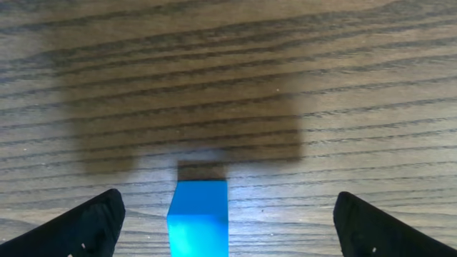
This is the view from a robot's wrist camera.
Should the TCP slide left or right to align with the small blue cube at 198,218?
The side of the gripper that the small blue cube at 198,218 is on is the left.
